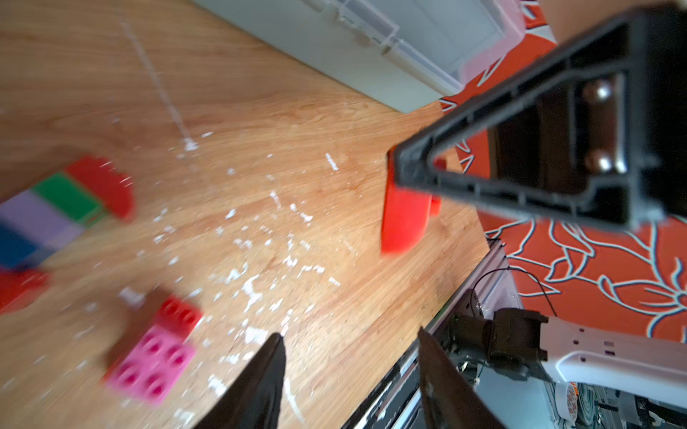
Operator: If a printer prints this photo starting from its bottom edge, which of the red lego brick at x=91, y=172 or the pink brick at x=144, y=376 gets printed first?
Robot: The pink brick.
Operator: Which half of the frame is the worse place to drop a tool that must not touch the red lego brick at x=91, y=172, right or left?
Robot: Left.
